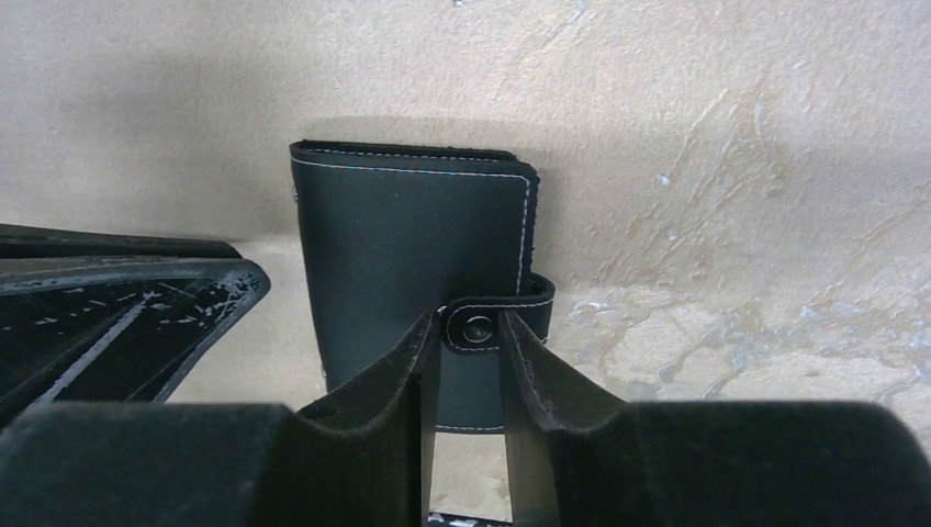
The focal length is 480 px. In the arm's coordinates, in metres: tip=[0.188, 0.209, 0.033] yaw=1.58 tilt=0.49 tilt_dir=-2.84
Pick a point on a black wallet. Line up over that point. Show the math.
Black wallet: at (415, 213)
Where the gripper would land: (470, 315)
Gap right in the picture ≈ -0.017 m
Gap up in the picture ≈ 0.032 m
Picture right, in the arm's axes = (cos(yaw), sin(yaw)) = (cos(1.58), sin(1.58)) = (-0.009, 1.000)
Picture up, in the arm's axes = (-sin(yaw), cos(yaw)) = (-1.000, -0.009)
Move = gap right × picture right + gap up × picture up = -0.017 × (-0.009, 1.000) + 0.032 × (-1.000, -0.009) = (-0.032, -0.017) m
New position = tip + move = (0.188, 0.209) + (-0.032, -0.017) = (0.156, 0.192) m
Length of the move = √((-0.032)² + (-0.017)²) = 0.036 m
Already lined up (within 0.02 m)? 0.036 ≥ 0.02, so no
